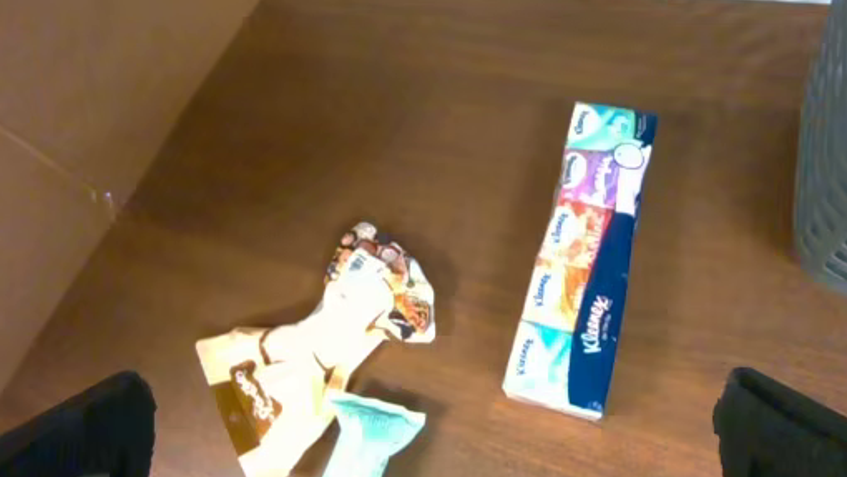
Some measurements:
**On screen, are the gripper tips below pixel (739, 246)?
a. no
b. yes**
b

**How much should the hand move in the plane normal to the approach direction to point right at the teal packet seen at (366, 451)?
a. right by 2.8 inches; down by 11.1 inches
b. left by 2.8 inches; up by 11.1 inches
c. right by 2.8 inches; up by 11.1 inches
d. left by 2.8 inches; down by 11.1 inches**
d

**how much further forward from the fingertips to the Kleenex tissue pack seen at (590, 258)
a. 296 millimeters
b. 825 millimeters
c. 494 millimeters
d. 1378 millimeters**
a

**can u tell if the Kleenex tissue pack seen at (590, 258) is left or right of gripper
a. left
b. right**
b

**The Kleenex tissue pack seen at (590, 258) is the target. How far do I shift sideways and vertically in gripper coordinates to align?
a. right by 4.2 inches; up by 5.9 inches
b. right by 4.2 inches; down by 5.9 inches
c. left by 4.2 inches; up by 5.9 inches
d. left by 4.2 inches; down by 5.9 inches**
b

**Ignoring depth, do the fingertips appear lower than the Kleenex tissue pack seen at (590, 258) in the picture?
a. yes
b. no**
a

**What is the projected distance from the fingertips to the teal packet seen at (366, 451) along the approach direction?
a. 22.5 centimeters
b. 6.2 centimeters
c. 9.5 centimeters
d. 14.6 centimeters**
a

